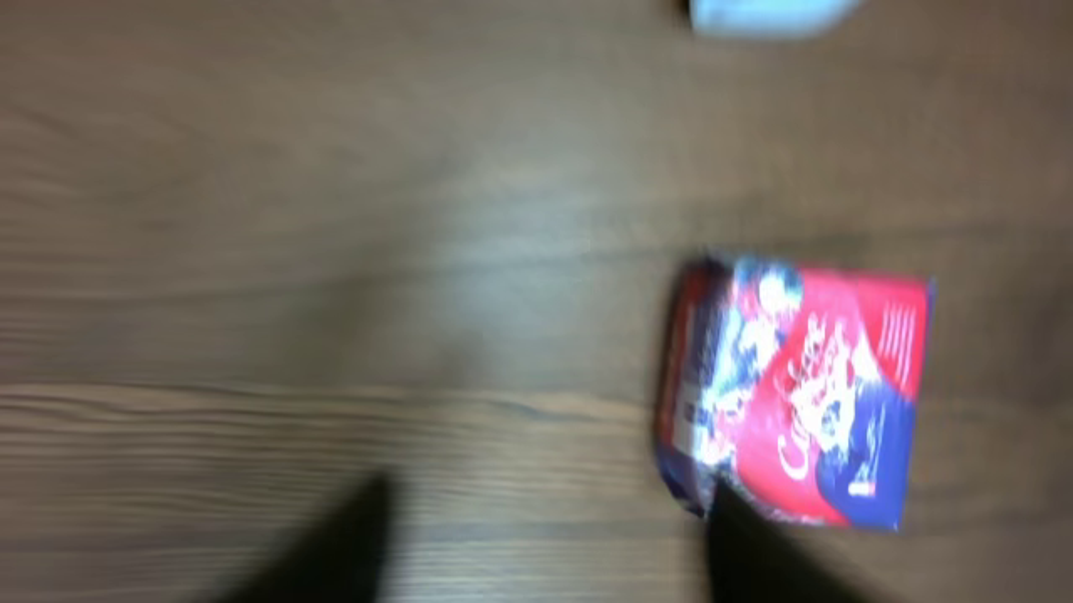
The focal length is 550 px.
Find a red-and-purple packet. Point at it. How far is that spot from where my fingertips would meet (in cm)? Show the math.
Where the fingertips would meet: at (532, 495), depth ≈ 9.5 cm
Red-and-purple packet: at (795, 367), depth ≈ 25.8 cm
Ahead = object depth - fingertip depth = 25.8 - 9.5 = 16.3 cm
Right of the fingertips ≈ 12.3 cm
Down from the fingertips ≈ -0.3 cm
Distance = √(ahead² + right² + down²) = √(16.3² + 12.3² + (-0.3)²) = 20.4 cm
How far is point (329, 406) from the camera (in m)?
0.271
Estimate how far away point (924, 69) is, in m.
0.332
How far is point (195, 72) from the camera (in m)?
0.254
